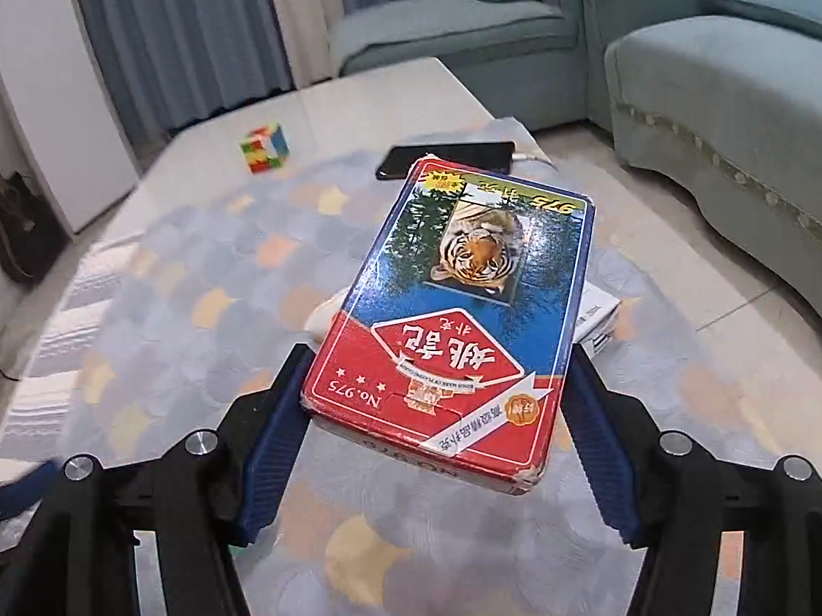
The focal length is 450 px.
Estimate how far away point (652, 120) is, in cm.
101.8
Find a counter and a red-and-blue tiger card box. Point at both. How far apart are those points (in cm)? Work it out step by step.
Counter: at (165, 326), depth ≈ 39.3 cm
Red-and-blue tiger card box: at (459, 319), depth ≈ 11.0 cm
Difference in the image plane ≈ 29.4 cm
Depth difference = 39.3 - 11.0 = 28.3 cm
Distance = √(difference in the image plane² + depth difference²) = √(29.4² + 28.3²) = 40.8 cm
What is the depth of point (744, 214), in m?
0.79
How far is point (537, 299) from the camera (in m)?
0.11
